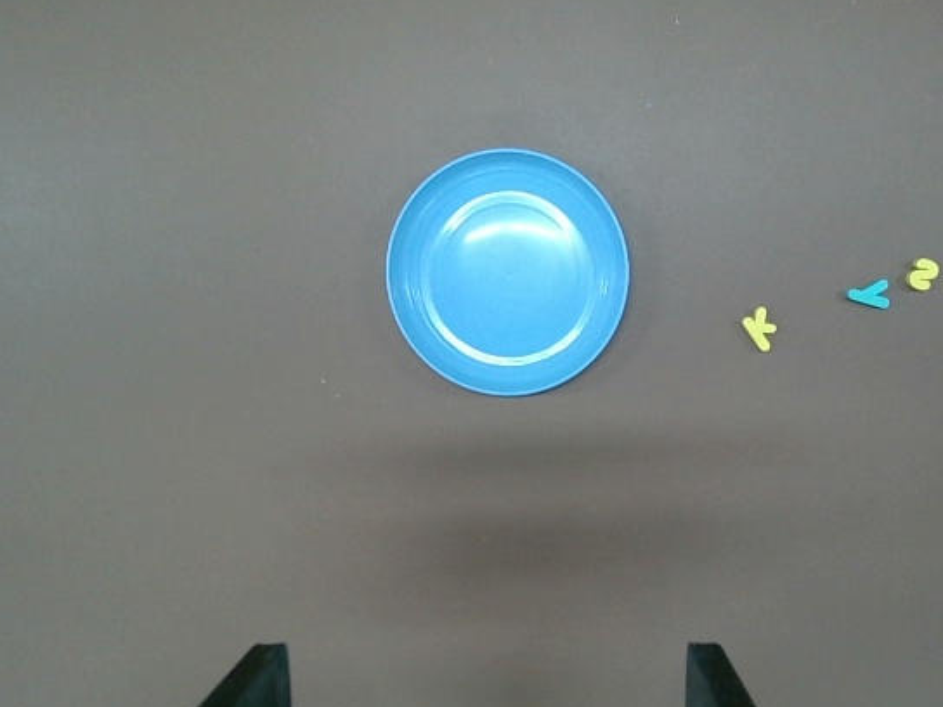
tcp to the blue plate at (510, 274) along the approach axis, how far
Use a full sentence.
Projected onto the approach axis, the distance from the fingertips to the blue plate at (510, 274) comes to 41.1 centimeters.
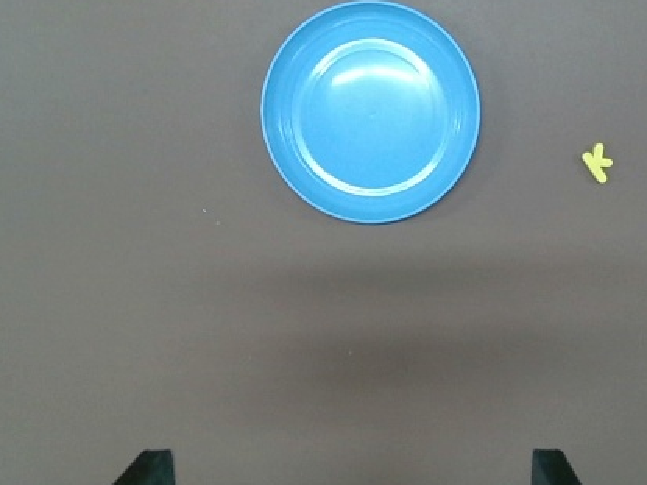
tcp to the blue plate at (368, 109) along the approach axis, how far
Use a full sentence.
Projected onto the approach axis, the distance from the fingertips to the blue plate at (368, 109) comes to 40.9 centimeters.
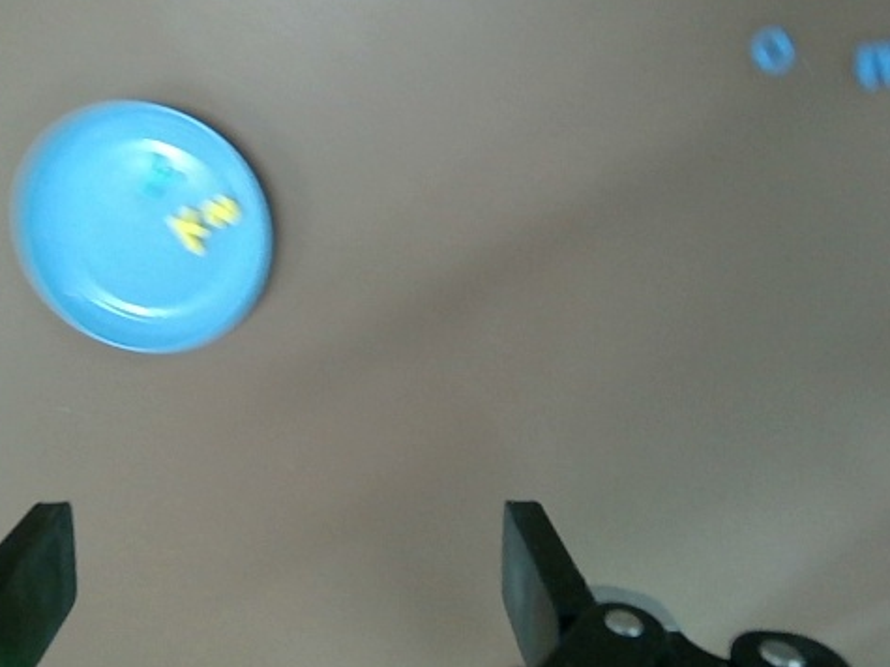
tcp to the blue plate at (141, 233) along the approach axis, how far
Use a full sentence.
Projected onto the approach axis, the distance from the fingertips to the blue plate at (141, 233) comes to 41.7 centimeters.
